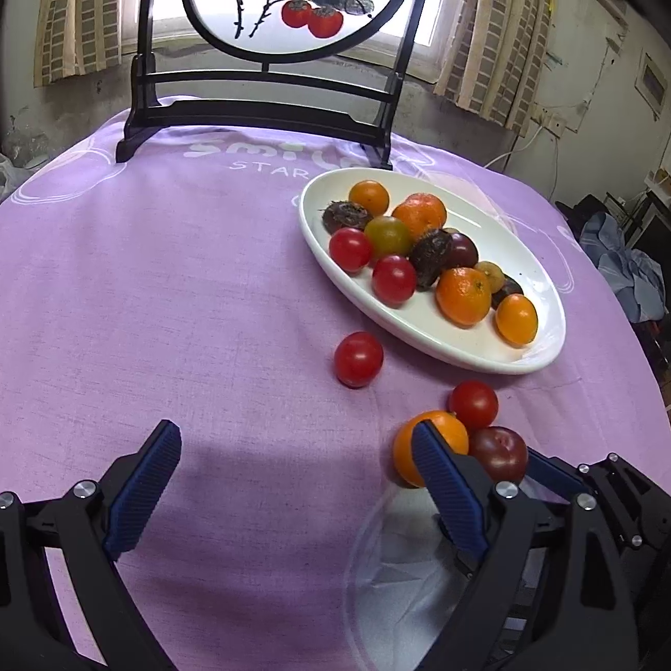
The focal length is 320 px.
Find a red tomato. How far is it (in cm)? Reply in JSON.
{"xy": [358, 357], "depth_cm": 16.3}
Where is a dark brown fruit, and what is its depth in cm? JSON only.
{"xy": [344, 213], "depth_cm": 23.5}
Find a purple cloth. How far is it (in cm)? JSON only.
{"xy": [117, 299], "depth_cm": 18.4}
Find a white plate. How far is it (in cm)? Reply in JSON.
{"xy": [496, 241], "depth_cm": 28.7}
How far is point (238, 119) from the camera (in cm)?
35.2
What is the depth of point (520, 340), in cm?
19.5
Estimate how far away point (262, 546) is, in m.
0.121
